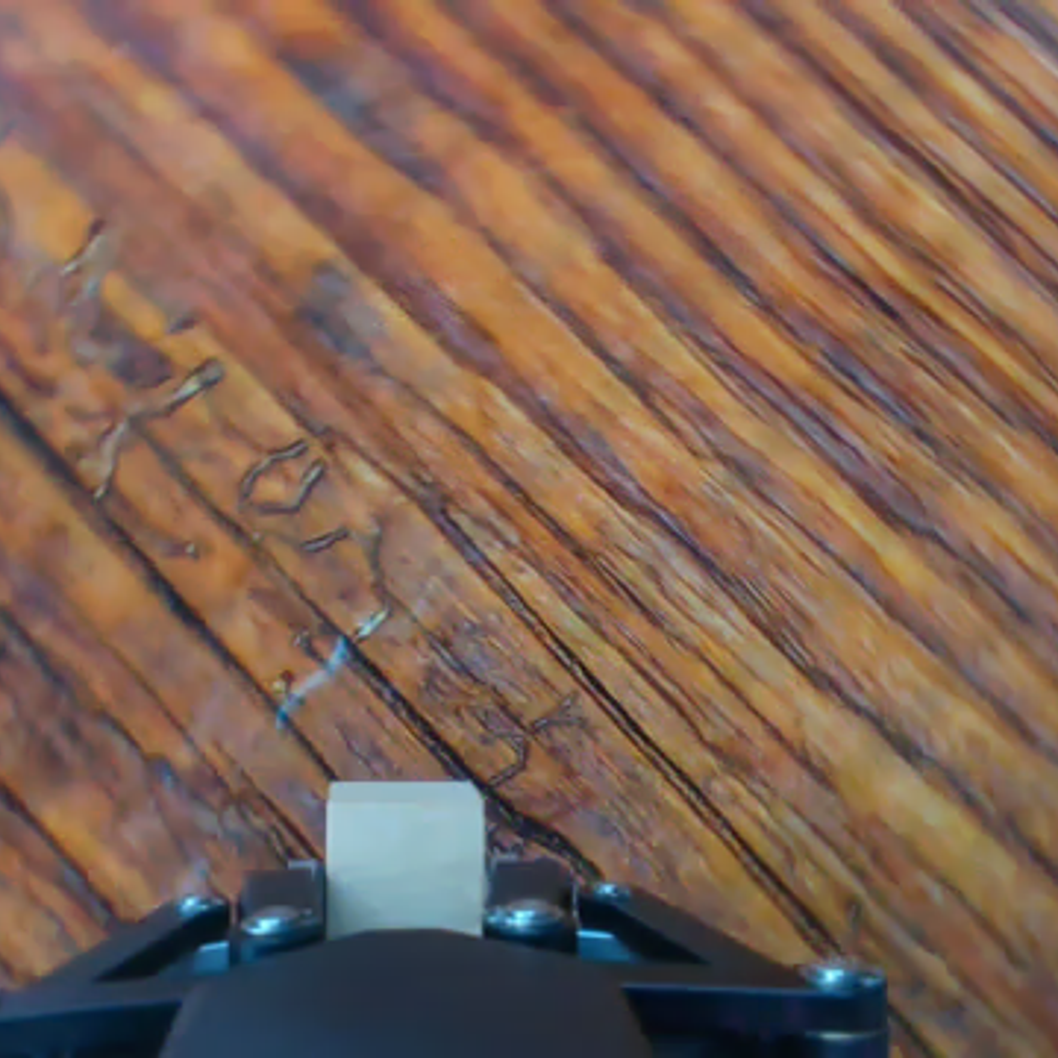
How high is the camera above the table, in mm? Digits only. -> 368
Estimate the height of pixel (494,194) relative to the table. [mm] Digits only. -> 0
